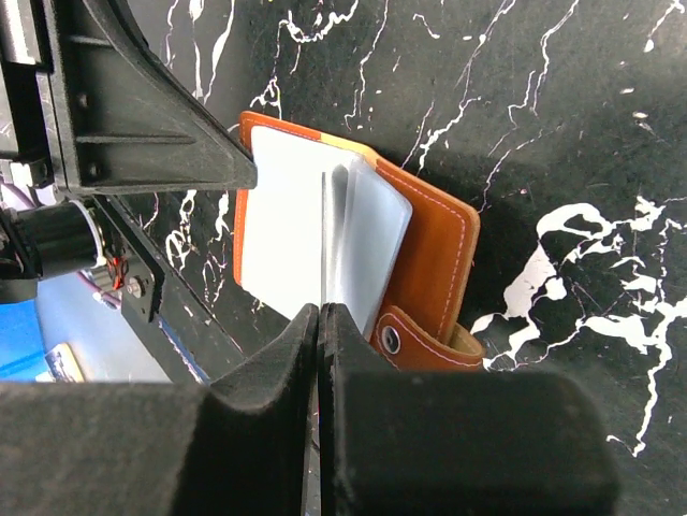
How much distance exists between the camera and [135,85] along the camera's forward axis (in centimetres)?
18.0

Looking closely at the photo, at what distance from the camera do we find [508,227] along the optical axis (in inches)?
6.00

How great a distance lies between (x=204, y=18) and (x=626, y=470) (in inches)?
10.25

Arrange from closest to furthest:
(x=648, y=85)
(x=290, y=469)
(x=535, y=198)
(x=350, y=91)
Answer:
1. (x=290, y=469)
2. (x=648, y=85)
3. (x=535, y=198)
4. (x=350, y=91)

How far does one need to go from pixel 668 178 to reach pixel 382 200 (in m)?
0.086

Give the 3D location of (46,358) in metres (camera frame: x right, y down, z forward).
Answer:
(-0.509, 0.165, 0.714)

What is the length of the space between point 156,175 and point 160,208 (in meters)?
0.126

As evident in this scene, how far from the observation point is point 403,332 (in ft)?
0.452

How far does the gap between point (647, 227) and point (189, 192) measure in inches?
9.98

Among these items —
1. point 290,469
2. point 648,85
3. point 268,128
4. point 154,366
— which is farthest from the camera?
point 154,366

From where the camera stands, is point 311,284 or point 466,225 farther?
point 311,284

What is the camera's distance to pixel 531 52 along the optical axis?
13.2cm

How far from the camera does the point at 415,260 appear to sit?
148 millimetres

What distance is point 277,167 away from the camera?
20.5 cm

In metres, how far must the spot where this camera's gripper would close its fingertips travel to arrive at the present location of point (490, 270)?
0.067

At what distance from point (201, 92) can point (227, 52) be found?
34 millimetres

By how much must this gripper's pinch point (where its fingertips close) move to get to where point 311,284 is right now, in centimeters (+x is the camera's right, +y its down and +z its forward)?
(-0.8, -0.6, 5.9)

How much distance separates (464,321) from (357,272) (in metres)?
0.049

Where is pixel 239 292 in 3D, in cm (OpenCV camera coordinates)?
(-6.9, 2.0, 27.8)

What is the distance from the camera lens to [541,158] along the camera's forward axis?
139 mm

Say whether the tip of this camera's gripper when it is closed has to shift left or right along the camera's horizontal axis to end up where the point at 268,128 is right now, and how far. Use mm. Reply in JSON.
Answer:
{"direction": "left", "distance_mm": 28}

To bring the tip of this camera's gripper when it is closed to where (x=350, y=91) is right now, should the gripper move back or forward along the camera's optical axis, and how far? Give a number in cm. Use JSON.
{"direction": "forward", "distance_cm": 2.9}

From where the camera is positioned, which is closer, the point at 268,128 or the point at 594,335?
the point at 594,335

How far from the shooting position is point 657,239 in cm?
12.5

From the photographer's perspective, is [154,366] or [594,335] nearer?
[594,335]

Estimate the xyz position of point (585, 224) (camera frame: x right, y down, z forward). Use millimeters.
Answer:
(78, -12, 136)

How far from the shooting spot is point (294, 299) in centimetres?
21.9
